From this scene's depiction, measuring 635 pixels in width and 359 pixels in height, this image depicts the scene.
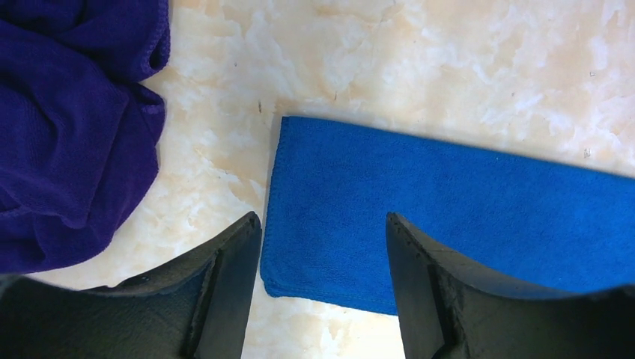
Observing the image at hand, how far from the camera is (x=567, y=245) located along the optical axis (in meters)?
0.27

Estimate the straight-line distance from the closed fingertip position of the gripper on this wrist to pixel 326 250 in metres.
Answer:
0.12

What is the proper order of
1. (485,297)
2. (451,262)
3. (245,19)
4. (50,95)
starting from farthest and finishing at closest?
(245,19) > (50,95) > (451,262) > (485,297)

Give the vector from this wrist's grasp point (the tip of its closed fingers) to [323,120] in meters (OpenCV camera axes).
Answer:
(0.001, -0.064, 0.093)

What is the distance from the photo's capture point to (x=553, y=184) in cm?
26.2

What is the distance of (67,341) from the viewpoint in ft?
0.14

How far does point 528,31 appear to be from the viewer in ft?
0.78

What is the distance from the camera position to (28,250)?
227 millimetres

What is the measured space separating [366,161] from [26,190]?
0.22 meters

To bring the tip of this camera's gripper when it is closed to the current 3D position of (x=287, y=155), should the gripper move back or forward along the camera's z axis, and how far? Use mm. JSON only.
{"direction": "forward", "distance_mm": 96}

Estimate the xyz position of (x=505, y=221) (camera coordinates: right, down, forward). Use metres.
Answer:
(0.150, 0.034, 0.264)

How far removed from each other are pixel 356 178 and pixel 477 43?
0.13m

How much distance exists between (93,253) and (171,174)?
0.08m

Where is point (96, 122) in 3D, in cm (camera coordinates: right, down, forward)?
(-13.8, -3.5, 19.5)

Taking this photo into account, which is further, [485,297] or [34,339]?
[485,297]

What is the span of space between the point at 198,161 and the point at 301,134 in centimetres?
8.0

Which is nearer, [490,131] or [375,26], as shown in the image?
[375,26]

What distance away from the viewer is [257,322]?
0.903 feet

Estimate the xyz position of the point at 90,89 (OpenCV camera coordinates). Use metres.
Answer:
(-0.142, -0.055, 0.195)

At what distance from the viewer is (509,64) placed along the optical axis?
242 mm

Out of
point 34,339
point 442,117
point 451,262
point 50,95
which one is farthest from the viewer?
point 442,117

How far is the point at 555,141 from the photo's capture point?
0.842 feet

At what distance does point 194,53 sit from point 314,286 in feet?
0.66

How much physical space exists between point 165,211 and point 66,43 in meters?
0.13

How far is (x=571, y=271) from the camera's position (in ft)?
0.90

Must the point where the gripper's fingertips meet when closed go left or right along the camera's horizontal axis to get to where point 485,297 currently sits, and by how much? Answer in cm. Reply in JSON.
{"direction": "right", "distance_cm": 3.0}

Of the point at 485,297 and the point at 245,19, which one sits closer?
the point at 485,297
